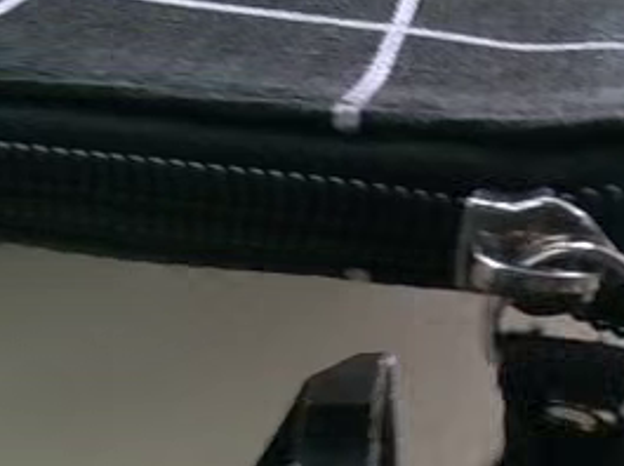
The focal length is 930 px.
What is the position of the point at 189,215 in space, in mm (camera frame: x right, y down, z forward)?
(-11, -1, 83)

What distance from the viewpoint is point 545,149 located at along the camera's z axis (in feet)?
0.26

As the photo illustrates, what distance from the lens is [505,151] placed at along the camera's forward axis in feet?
0.27

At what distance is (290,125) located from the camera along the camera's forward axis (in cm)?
8.4

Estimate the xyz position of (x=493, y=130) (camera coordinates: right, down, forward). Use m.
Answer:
(0.016, -0.009, 0.081)

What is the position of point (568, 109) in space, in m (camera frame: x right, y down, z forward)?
(0.023, -0.011, 0.084)

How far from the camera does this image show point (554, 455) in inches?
3.15

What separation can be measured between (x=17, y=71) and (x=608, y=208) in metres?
0.06

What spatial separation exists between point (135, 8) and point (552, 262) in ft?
0.21

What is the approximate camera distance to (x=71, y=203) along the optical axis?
0.283 ft

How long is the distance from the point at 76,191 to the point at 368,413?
33mm

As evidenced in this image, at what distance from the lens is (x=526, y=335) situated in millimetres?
82

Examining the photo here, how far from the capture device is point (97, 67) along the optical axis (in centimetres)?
9.7

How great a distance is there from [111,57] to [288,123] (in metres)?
0.03

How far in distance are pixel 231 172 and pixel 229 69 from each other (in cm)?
1.8

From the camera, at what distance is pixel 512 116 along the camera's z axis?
3.26 inches

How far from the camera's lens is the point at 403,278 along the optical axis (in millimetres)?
82
